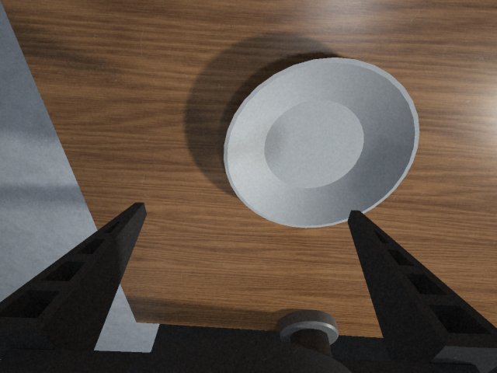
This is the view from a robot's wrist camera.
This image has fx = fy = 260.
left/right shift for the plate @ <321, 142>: Right 0.061 metres.
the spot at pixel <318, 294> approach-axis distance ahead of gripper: 0.112 metres.
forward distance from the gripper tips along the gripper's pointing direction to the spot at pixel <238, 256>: 0.112 metres.
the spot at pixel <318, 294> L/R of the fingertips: Right.
